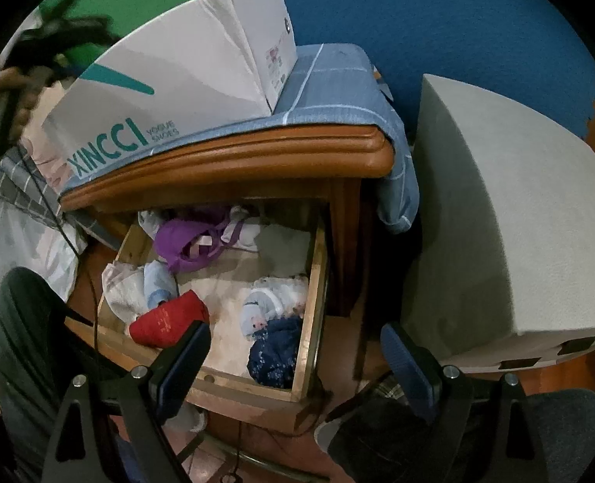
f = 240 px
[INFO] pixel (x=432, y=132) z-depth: 27.7 cm
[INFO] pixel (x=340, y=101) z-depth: 16.2 cm
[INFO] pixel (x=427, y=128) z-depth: 30.3 cm
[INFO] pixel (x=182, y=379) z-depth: 7.2 cm
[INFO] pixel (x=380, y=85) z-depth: 40.7 cm
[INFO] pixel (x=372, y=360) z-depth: 47.3 cm
